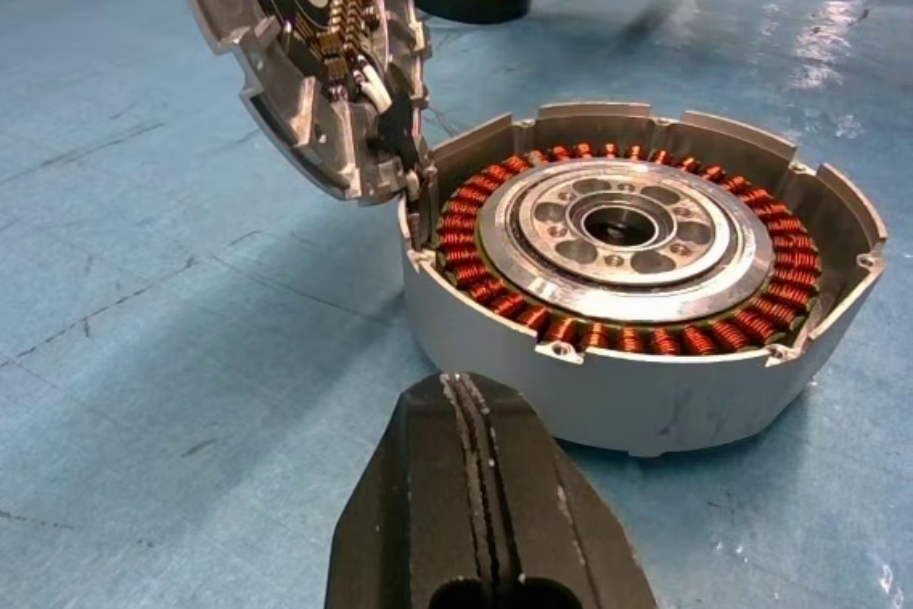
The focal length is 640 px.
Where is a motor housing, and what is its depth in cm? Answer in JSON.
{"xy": [642, 302], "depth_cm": 11.8}
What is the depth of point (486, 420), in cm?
7.9
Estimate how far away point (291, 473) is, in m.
0.12
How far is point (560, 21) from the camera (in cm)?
30.8
